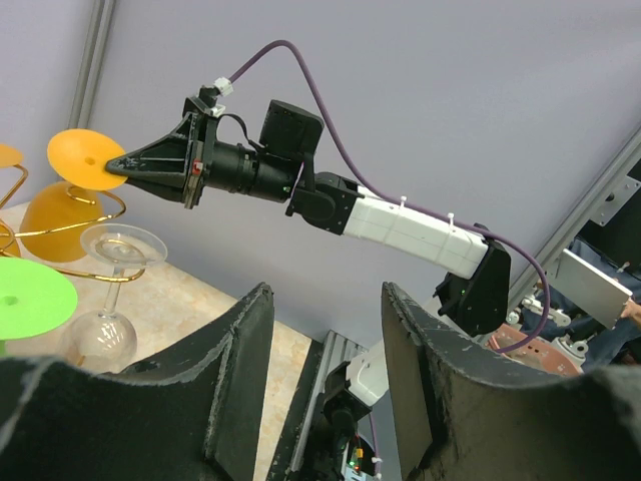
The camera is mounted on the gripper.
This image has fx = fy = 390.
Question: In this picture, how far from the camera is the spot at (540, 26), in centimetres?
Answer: The spot at (540, 26) appears at a camera distance of 66.7 centimetres.

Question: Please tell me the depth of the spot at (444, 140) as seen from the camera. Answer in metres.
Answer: Measured from the camera, the spot at (444, 140) is 0.759 metres away.

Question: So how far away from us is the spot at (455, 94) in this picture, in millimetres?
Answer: In this image, the depth of the spot at (455, 94) is roughly 727 millimetres.

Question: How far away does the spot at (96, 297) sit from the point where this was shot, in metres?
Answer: Seen from the camera, the spot at (96, 297) lies at a depth of 0.719 metres.

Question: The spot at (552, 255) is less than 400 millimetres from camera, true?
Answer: no

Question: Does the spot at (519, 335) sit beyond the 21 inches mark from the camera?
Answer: yes

